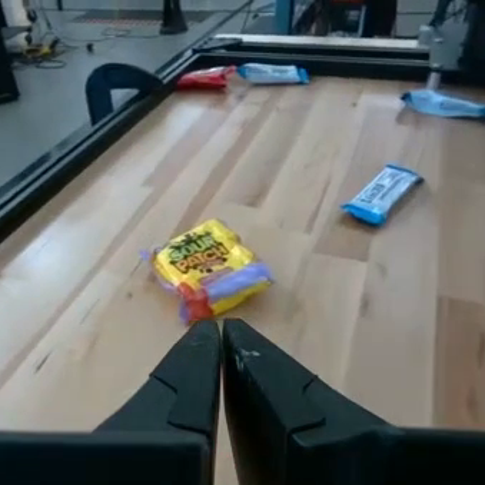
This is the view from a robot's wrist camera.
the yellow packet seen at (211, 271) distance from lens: 301 millimetres.
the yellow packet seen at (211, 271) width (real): 58 millimetres.
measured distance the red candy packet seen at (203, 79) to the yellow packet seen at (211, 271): 387 millimetres.
